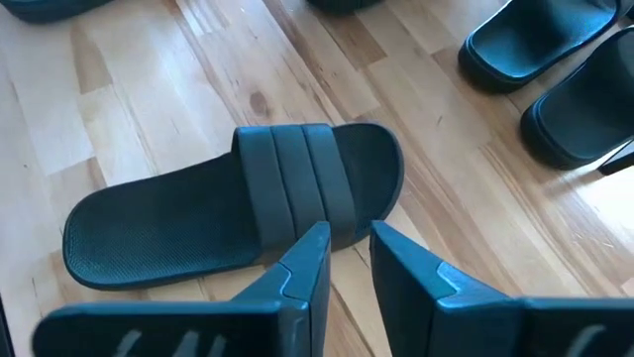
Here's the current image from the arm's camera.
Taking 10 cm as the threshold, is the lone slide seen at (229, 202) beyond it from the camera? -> Yes.
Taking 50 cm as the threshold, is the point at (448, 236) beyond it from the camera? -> No.
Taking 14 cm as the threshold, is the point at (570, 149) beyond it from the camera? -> Yes.
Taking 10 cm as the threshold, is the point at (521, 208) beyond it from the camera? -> Yes.
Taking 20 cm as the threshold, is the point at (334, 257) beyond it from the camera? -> Yes.
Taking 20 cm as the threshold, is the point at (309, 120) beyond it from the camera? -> Yes.
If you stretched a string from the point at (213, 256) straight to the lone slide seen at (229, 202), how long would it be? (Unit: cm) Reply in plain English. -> Best guess: 4 cm.
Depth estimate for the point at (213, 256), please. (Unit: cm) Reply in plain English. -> Depth: 24 cm.
